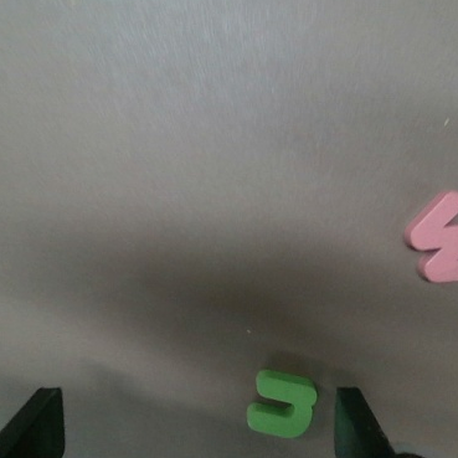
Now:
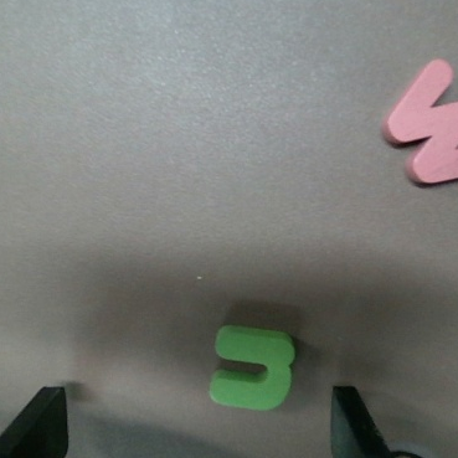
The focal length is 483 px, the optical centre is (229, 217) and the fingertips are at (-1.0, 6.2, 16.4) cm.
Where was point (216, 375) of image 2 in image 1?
[252, 406]
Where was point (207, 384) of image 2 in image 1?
[244, 412]
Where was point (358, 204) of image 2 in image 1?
[377, 287]
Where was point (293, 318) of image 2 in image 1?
[316, 368]
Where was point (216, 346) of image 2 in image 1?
[256, 386]
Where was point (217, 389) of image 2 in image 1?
[253, 418]
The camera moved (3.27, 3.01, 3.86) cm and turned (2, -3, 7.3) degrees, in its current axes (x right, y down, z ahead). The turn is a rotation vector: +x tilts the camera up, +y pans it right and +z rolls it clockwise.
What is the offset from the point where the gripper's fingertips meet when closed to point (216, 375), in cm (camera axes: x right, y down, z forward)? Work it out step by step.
Match in image 1: (252, 406)
Lens distortion: small
With the camera's turn undone = (252, 406) rotated by (-2, 3, -7.3) degrees = (303, 421)
Parallax in x = 303 - 216 = 87 px
Pixels from centre = 303 - 229 = 74 px
Depth = (focal length × move right - pixels from centre × move ahead) / parallax = (483 × 3.27 - 74 × 3.86) / 87 = (1579.41 - 285.64) / 87 = 1293.77 / 87 = 14.9 cm
Right of the camera = (x - centre x) × depth / focal length = (216 - 229) × 14.9 / 483 = -0.4 cm
Down from the camera = (y - centre y) × depth / focal length = (375 - 217) × 14.9 / 483 = 4.9 cm
From the fingertips = (right, down, depth) - fingertips = (-0.4, 4.9, 14.9) - (-1.0, 6.2, 16.4) = (0.6, -1.3, -1.5) cm
Is that point where the fingertips would close? maybe
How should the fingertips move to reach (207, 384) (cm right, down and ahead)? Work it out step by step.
Match in image 1: (244, 412)
Lens distortion: small
With the camera's turn undone = (244, 412) rotated by (-2, 3, -7.3) degrees = (296, 428)
Parallax in x = 296 - 207 = 89 px
Pixels from centre = 296 - 229 = 67 px
Depth = (focal length × move right - pixels from centre × move ahead) / parallax = (483 × 3.27 - 67 × 3.86) / 89 = (1579.41 - 258.62) / 89 = 1320.79 / 89 = 14.8 cm
Right of the camera = (x - centre x) × depth / focal length = (207 - 229) × 14.8 / 483 = -0.7 cm
Down from the camera = (y - centre y) × depth / focal length = (384 - 217) × 14.8 / 483 = 5.1 cm
From the fingertips = (right, down, depth) - fingertips = (-0.7, 5.1, 14.8) - (-1.0, 6.2, 16.4) = (0.3, -1.1, -1.6) cm
Is that point where the fingertips would close? maybe
